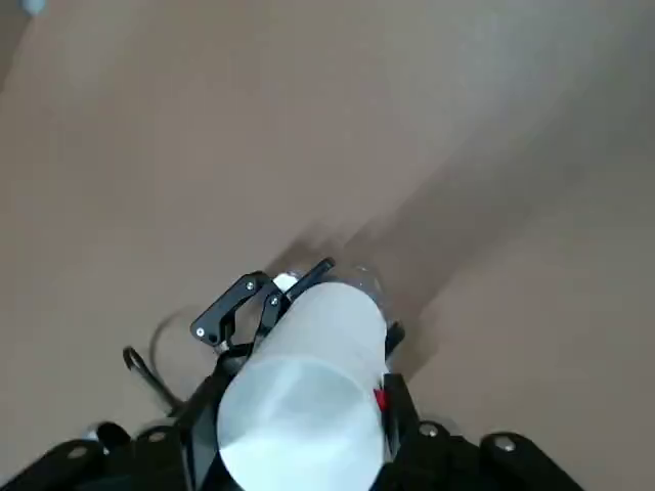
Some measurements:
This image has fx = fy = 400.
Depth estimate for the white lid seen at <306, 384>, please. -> 12.5 centimetres
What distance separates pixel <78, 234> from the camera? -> 34.5 centimetres
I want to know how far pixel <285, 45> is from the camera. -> 29.1 centimetres
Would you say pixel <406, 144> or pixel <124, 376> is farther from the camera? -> pixel <124, 376>
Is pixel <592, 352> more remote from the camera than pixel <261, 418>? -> yes
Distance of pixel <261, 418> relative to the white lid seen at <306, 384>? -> 1.9 centimetres
